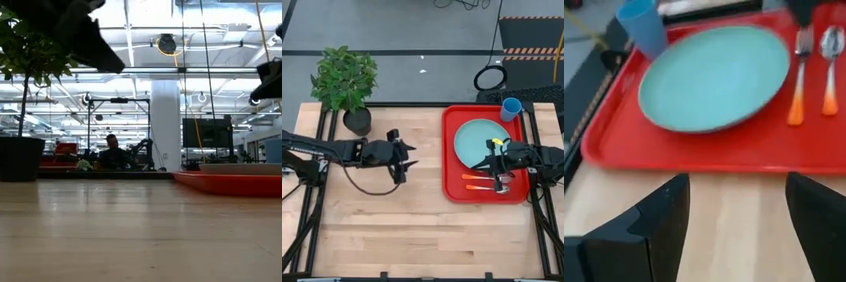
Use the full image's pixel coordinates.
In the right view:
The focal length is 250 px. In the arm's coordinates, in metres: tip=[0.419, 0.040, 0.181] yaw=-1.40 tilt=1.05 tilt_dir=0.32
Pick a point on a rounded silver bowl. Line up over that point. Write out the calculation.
Rounded silver bowl: pixel (830, 67)
Where the gripper would land: (773, 277)
Offset right in the picture ≈ 0.126 m
Offset up in the picture ≈ 0.280 m
Picture right, in the arm's axes = (cos(yaw), sin(yaw)) = (cos(-1.40), sin(-1.40)) = (0.170, -0.985)
Picture up, in the arm's axes = (-sin(yaw), cos(yaw)) = (0.985, 0.170)
Move = offset right × picture right + offset up × picture up = 0.126 × (0.170, -0.985) + 0.280 × (0.985, 0.170) = (0.297, -0.077) m
Target = tip + move = (0.419, 0.040) + (0.297, -0.077) = (0.716, -0.037) m
Length of the move = √(0.297² + (-0.077)²) = 0.307 m
Lined up before moving (within 0.02 m)? 0.307 ≥ 0.02, so no
